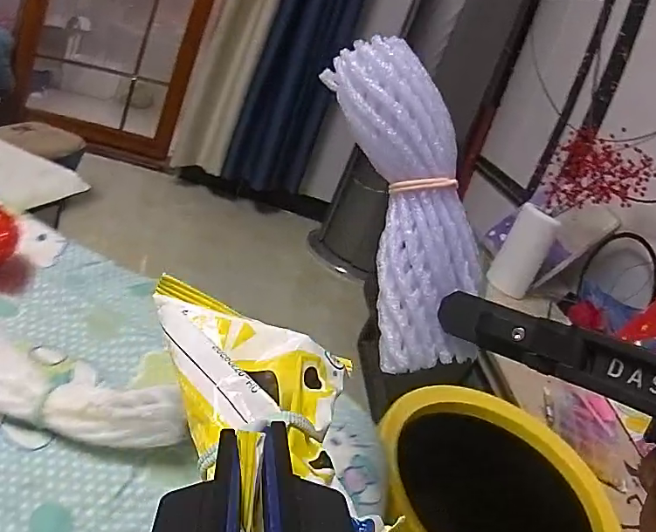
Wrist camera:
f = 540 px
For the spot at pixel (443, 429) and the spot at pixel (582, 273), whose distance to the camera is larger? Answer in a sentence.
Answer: Ranking the spot at pixel (443, 429) and the spot at pixel (582, 273) by depth, the farther comes out as the spot at pixel (582, 273).
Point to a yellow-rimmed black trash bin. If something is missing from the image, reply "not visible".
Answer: (499, 506)
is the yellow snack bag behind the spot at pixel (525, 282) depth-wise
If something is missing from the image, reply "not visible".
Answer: Nope
